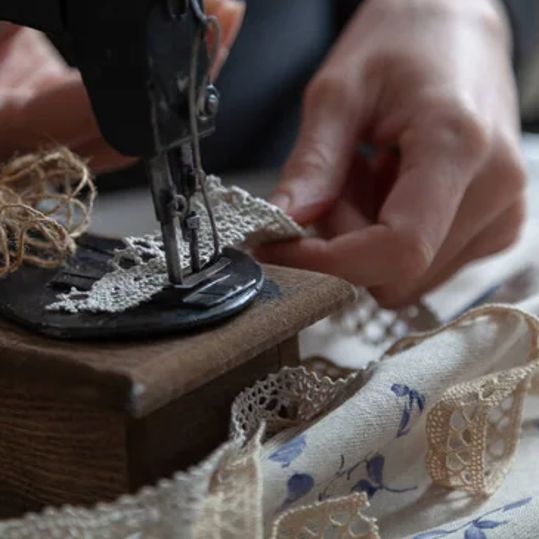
Kindly provide the distance between the lace trim seen at (151, 259) and the twine string seen at (15, 216).
a) 30 millimetres
b) 54 millimetres
c) 17 millimetres
Answer:
b
Tell me if the twine string seen at (15, 216) is nearer to the camera than 1000 millimetres.
a) No
b) Yes
Answer:
b
Distance of the lace trim seen at (151, 259) from the lens?
a) 404 millimetres
b) 593 millimetres
Answer:
b
How far is the surface at (241, 210) from the surface at (321, 189)?
a) 94 millimetres
b) 55 millimetres
Answer:
b
Depth of the surface at (95, 265) from the viewer?
a) 604 millimetres
b) 190 millimetres
c) 339 millimetres
Answer:
a
Tell me the distance from the viewpoint to the surface at (321, 189).
a) 1005 millimetres
b) 666 millimetres
Answer:
b
Between the surface at (95, 265) and the surface at (327, 335), how far is it?
a) 233 millimetres
b) 128 millimetres
Answer:
b
What is the distance between the camera and the surface at (327, 335)?
a) 2611 millimetres
b) 1344 millimetres
c) 692 millimetres
Answer:
c
